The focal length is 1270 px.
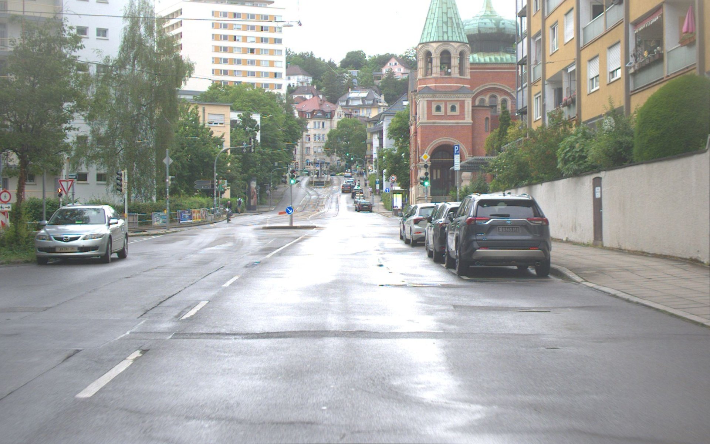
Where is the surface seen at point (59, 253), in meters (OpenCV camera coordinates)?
(-6.98, 0.85, 30.21)

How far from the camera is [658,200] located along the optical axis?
97.8 feet

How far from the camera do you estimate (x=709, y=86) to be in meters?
31.0

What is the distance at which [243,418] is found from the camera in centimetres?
925

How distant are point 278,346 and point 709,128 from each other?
19.5 m

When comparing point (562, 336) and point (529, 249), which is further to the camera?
point (529, 249)

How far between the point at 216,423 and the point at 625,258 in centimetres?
2086

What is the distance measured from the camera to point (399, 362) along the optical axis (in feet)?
40.1

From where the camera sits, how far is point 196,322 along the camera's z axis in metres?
15.9

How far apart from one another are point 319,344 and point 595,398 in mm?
4111

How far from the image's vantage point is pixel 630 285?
2274 cm

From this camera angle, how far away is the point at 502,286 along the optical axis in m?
24.6

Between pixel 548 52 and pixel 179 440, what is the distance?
61.6 meters

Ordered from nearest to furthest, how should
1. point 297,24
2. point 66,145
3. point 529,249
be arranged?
point 529,249 → point 66,145 → point 297,24

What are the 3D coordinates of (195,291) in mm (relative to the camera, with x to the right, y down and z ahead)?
(-2583, 1206, 20792)

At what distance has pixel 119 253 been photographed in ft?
102

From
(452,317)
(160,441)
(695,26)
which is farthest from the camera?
(695,26)

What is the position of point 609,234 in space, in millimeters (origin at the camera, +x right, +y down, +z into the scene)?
(7178, 458, 35358)

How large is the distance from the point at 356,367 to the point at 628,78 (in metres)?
37.4

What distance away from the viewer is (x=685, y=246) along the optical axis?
2741 centimetres

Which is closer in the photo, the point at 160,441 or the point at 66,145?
the point at 160,441

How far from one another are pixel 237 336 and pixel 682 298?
820 centimetres

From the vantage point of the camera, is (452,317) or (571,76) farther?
(571,76)
